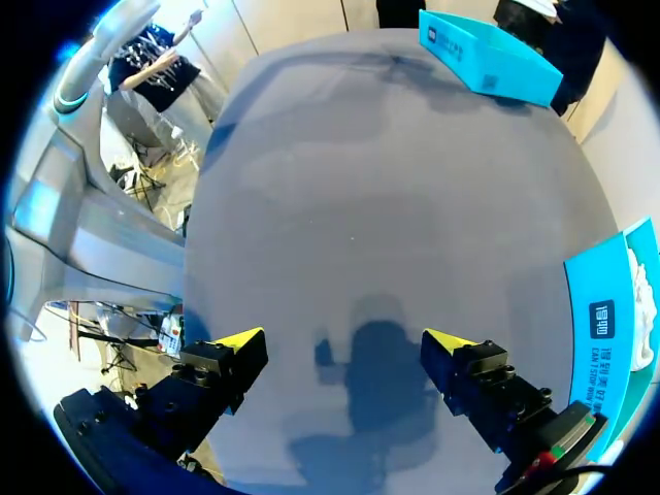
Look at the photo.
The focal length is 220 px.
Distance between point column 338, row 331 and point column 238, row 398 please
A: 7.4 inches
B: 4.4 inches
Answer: A
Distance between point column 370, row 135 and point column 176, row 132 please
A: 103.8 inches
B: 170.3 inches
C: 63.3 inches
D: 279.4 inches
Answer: C
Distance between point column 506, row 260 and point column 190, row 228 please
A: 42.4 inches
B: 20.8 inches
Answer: B
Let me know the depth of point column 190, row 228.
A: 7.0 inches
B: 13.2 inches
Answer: B
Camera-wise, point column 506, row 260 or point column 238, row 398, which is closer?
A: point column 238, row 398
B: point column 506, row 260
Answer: A
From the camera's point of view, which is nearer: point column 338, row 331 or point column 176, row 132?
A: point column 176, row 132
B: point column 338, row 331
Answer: B
